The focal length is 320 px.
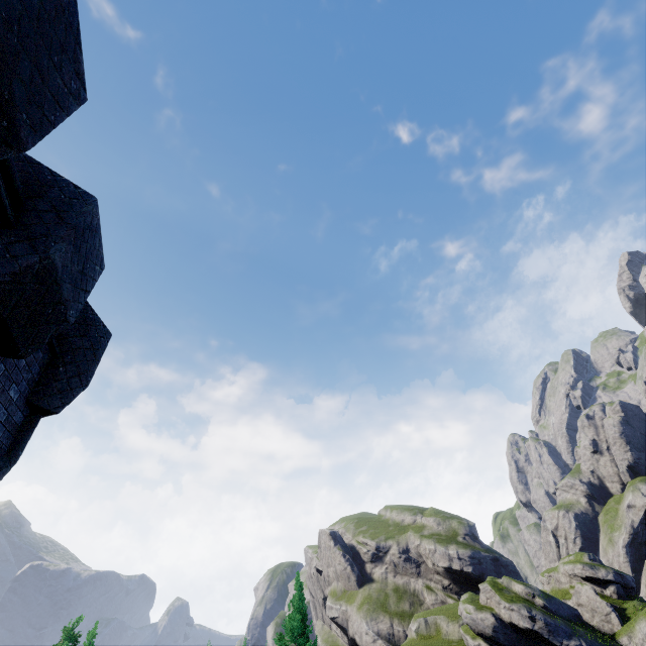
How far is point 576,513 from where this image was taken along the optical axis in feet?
246

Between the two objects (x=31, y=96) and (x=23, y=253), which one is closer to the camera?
(x=31, y=96)

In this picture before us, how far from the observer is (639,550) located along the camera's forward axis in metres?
64.6

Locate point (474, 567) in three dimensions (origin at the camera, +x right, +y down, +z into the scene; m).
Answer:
(28.16, 45.37, 59.88)

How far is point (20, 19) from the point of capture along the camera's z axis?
2.25 metres

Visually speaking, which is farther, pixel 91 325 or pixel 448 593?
pixel 448 593

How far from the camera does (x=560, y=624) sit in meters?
37.9

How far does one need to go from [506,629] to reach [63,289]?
190 feet

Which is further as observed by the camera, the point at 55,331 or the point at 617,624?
the point at 617,624

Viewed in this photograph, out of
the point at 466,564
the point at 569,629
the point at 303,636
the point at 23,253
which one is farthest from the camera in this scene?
the point at 466,564

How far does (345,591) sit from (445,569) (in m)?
22.1

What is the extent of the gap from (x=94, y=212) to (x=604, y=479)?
111725 millimetres

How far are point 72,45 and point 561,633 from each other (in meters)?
59.4

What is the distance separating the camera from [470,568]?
196 ft

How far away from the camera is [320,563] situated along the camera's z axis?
255 feet

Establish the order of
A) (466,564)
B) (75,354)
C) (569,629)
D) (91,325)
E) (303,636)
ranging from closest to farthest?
1. (75,354)
2. (91,325)
3. (303,636)
4. (569,629)
5. (466,564)

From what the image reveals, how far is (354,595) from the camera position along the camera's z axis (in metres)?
65.9

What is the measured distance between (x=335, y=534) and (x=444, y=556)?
970 inches

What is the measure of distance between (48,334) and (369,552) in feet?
276

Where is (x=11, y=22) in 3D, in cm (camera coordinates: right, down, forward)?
(-210, -202, 218)

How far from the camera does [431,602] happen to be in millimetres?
60469

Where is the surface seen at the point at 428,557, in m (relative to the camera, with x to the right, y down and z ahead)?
(21.23, 47.23, 65.00)

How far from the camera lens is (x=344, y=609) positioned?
64.6 m
